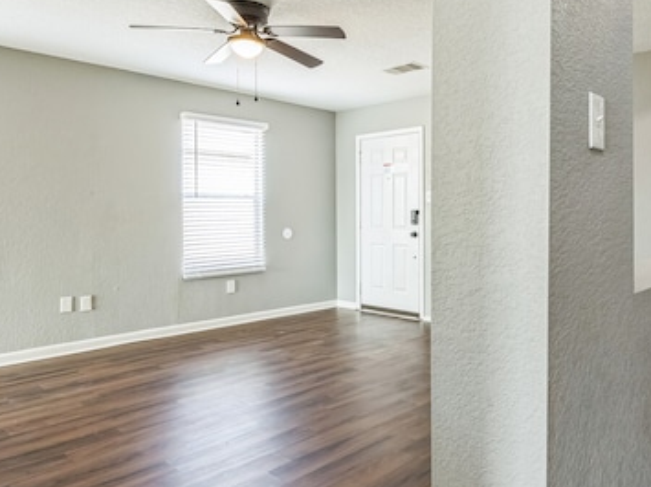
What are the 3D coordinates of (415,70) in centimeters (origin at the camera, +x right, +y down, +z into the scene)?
(86, -163, 473)

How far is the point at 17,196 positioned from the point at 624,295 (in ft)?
15.6

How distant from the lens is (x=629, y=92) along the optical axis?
4.00 ft

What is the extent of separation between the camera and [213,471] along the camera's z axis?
2.60m

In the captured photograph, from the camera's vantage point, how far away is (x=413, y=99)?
5.86m

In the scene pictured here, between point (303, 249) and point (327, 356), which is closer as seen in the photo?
point (327, 356)

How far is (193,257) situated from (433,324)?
486 centimetres

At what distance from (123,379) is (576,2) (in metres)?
3.97

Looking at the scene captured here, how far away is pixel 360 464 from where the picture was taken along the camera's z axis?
8.32 feet

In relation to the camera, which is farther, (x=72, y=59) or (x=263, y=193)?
(x=263, y=193)

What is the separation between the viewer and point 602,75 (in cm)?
107

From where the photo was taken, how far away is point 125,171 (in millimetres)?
5219

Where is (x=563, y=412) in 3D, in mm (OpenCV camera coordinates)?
(467, 331, 968)

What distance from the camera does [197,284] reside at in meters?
5.73

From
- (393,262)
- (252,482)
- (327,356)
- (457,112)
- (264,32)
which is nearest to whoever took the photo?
(457,112)

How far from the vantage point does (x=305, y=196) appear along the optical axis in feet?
21.6

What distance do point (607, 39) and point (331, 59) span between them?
361 cm

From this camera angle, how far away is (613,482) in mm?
1175

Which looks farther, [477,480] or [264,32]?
[264,32]

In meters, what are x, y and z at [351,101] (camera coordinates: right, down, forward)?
(0.33, -1.69, 6.12)

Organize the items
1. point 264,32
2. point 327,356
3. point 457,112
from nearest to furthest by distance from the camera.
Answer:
point 457,112
point 264,32
point 327,356

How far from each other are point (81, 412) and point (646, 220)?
13.9 ft

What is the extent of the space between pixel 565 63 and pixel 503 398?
668 mm
